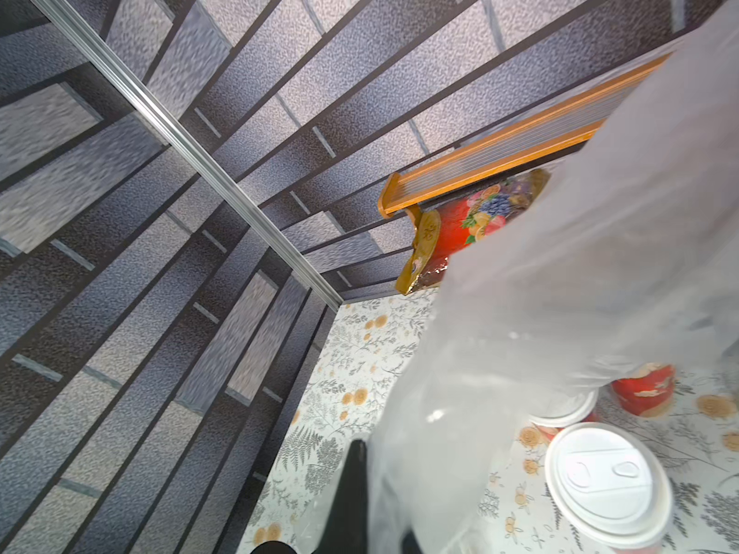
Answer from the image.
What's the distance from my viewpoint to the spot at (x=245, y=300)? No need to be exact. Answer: 83 centimetres
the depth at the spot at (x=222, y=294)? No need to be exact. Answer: 78 centimetres
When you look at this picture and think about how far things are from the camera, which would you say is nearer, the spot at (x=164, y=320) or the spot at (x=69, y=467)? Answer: The spot at (x=69, y=467)
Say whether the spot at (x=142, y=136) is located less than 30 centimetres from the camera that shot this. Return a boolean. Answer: False
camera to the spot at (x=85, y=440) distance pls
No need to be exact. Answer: 54 centimetres
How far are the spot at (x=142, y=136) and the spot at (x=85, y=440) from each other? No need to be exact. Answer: 60 centimetres
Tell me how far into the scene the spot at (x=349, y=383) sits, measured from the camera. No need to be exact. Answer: 77 centimetres
